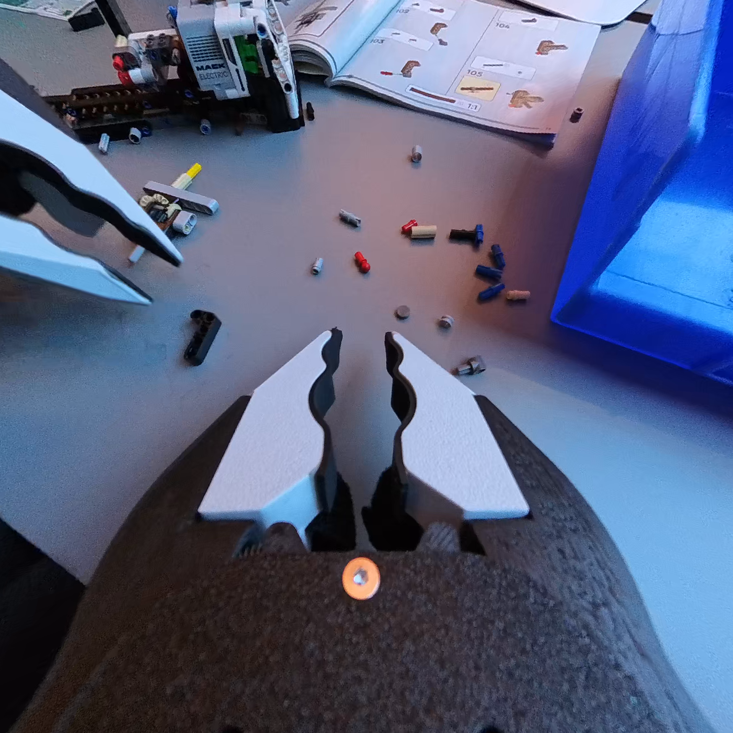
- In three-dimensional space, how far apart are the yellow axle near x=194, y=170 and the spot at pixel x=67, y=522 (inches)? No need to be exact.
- 9 inches
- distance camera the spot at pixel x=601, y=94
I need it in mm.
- 255 millimetres
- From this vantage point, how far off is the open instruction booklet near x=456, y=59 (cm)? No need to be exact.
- 27 centimetres
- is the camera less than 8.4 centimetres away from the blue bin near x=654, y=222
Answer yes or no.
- no
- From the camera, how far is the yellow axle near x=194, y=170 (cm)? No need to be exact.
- 23 centimetres
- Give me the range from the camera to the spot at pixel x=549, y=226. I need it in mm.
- 207 millimetres
